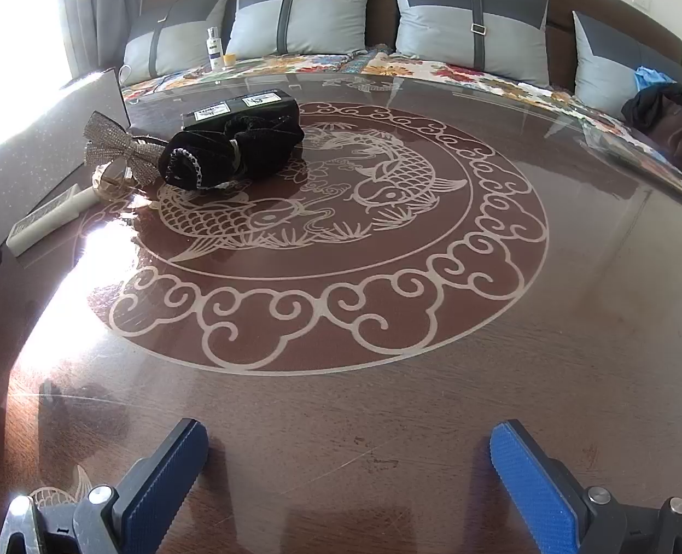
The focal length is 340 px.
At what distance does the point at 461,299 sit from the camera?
0.496 ft

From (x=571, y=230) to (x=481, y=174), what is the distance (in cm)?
8.1

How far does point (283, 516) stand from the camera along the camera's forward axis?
8.9cm

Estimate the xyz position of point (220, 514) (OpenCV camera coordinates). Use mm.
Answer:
(-42, 79, 88)

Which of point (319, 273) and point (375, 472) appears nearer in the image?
point (375, 472)

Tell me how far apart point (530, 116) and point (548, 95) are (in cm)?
72.5

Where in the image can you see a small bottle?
(214, 48)

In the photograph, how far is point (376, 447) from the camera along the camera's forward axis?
0.347ft

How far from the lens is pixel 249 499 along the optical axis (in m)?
0.09

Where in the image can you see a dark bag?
[672,117]

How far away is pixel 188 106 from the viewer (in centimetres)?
41.7

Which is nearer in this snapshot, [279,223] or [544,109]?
[279,223]

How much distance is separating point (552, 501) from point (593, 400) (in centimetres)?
8.1

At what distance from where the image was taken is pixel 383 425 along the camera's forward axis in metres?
0.11

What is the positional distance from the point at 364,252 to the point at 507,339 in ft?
0.27

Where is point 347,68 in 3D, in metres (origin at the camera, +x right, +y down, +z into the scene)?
(0.015, -0.590, 0.815)

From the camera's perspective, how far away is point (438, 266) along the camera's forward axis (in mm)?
166

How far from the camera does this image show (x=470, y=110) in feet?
1.19

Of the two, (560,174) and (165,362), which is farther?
(560,174)
